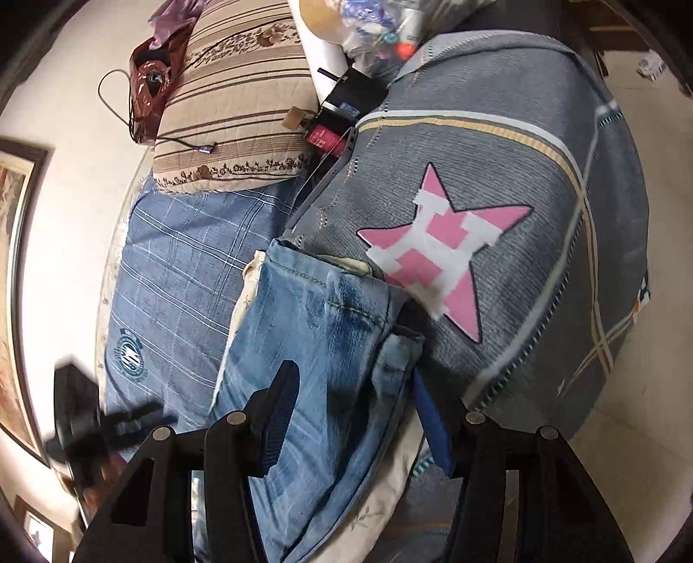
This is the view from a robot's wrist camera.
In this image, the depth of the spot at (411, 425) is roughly 114 mm.
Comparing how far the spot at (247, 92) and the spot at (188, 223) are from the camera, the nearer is the spot at (247, 92).
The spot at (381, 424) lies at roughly 116 mm from the camera.
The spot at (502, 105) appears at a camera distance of 116 mm.
